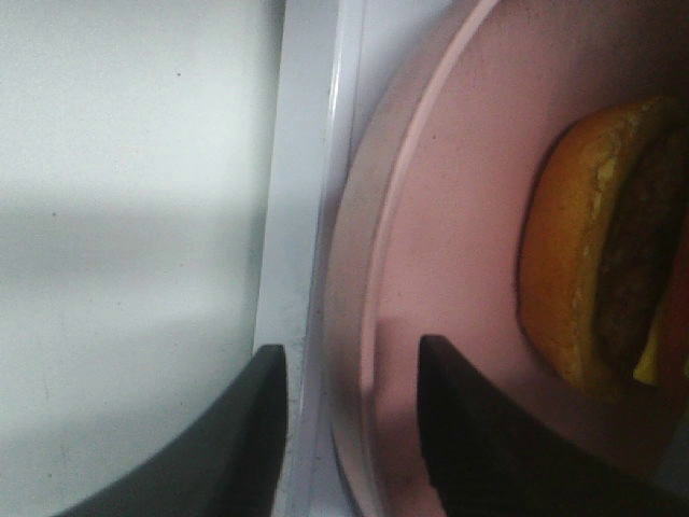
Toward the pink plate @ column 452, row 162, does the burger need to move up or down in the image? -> up
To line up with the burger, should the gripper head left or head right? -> right
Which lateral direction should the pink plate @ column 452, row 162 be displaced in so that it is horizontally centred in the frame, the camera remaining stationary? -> left
